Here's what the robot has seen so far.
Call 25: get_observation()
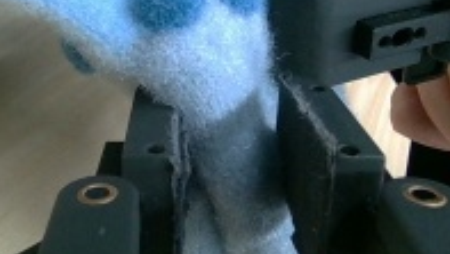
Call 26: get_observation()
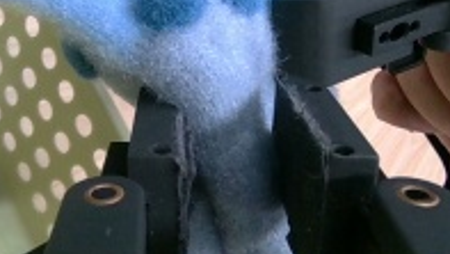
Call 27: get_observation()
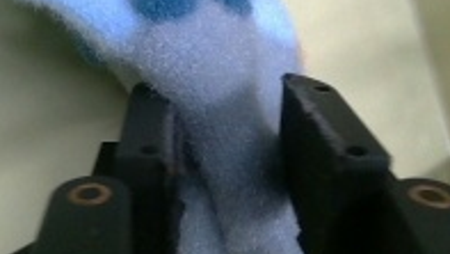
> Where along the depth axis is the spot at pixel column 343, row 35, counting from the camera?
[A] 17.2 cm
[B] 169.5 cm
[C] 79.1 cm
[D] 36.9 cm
[A] 17.2 cm
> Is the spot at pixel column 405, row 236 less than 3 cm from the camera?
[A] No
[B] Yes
[A] No
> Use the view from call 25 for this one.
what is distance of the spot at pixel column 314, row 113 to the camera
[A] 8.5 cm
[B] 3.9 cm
[A] 8.5 cm
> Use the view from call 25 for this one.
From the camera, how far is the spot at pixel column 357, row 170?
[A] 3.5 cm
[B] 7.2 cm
[B] 7.2 cm
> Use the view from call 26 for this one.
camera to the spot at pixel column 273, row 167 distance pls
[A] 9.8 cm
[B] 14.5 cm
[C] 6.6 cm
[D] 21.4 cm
[A] 9.8 cm
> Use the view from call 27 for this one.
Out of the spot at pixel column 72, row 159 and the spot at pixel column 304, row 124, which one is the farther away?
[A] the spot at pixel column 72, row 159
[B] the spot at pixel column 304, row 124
[A] the spot at pixel column 72, row 159
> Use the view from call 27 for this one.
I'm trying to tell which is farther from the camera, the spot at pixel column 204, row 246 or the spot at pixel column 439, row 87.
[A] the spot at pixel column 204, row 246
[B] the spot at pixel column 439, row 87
[B] the spot at pixel column 439, row 87
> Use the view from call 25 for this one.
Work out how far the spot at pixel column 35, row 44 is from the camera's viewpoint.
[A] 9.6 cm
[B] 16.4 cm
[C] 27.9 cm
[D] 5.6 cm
[B] 16.4 cm
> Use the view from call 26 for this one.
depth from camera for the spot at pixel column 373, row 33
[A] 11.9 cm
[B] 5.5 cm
[A] 11.9 cm
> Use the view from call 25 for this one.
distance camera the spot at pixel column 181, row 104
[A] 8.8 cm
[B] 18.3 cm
[A] 8.8 cm
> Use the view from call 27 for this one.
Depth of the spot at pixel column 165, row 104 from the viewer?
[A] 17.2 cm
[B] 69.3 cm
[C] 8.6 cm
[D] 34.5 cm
[C] 8.6 cm
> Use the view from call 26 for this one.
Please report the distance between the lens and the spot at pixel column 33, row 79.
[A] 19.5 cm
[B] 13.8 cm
[A] 19.5 cm
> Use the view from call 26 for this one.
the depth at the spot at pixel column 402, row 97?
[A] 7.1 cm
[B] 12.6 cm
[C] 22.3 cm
[C] 22.3 cm
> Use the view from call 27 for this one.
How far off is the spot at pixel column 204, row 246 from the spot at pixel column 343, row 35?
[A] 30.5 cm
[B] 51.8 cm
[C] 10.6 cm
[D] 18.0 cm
[C] 10.6 cm
